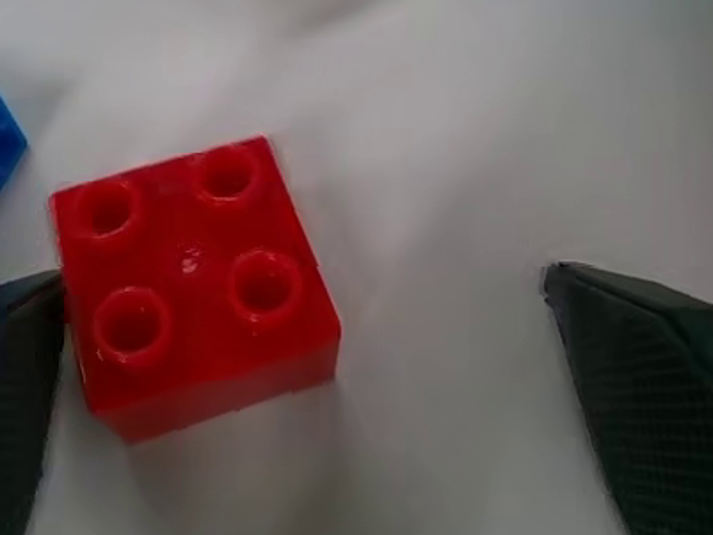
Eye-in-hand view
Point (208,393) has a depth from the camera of 8.9 centimeters.
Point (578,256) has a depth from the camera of 11.4 centimeters.
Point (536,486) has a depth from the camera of 9.9 centimeters.
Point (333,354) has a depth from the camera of 9.3 centimeters.
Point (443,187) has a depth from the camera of 11.8 centimeters.
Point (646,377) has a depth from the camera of 8.1 centimeters.
